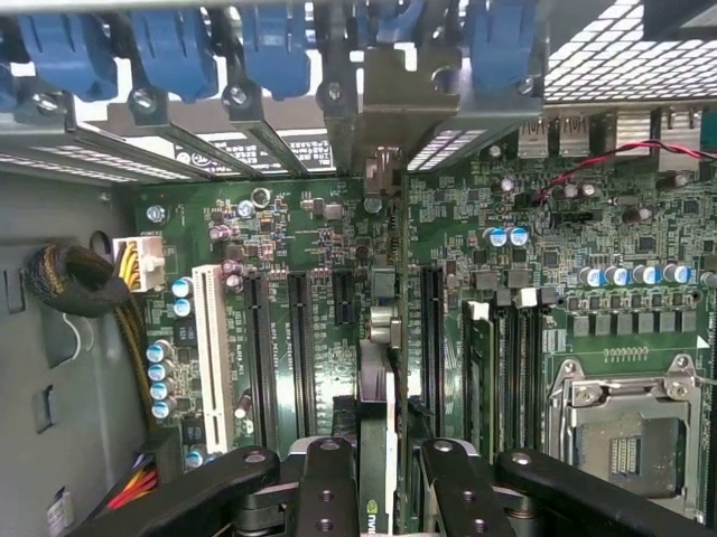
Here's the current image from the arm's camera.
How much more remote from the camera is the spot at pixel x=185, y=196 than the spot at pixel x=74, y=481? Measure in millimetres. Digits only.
37
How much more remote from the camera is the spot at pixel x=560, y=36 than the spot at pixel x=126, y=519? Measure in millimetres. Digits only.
24
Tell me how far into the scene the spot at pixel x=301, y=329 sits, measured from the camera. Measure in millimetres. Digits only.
208
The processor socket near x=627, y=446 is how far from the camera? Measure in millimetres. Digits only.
216
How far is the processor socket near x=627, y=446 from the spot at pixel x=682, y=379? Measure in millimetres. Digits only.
42
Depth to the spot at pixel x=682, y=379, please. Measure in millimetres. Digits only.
210
